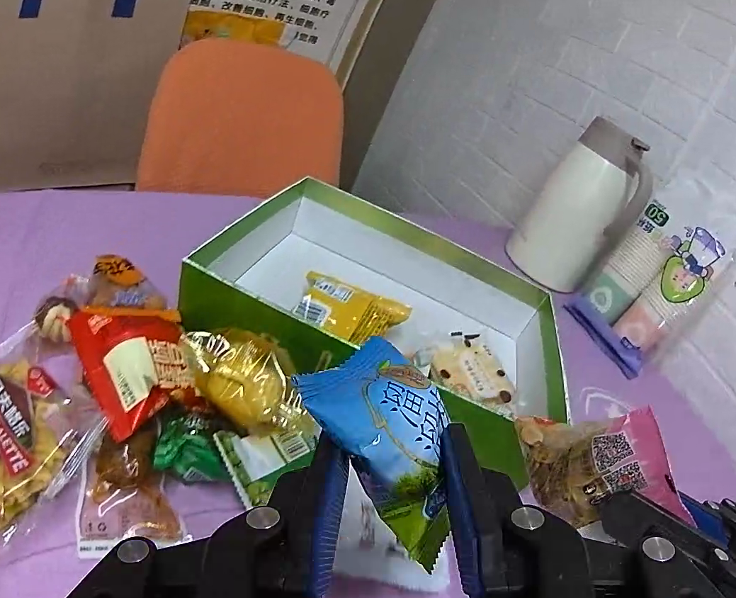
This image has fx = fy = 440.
Question: If I'm looking through this camera, how far away is point 202,521?
A) 35.4 centimeters B) 19.3 centimeters
Answer: B)

Question: Looking at this photo, what's the depth of point 695,81?
A) 95.2 centimeters B) 19.8 centimeters C) 43.5 centimeters
Answer: C)

Question: So how far away from us is point 241,526 in this picture?
A) 7.1 centimeters B) 3.0 centimeters C) 4.7 centimeters
Answer: A)

Question: Is point 66,269 out past 70 centimeters from the camera?
A) Yes B) No
Answer: B)

Question: depth check: point 71,285 beyond point 222,352?
A) Yes B) No
Answer: A)

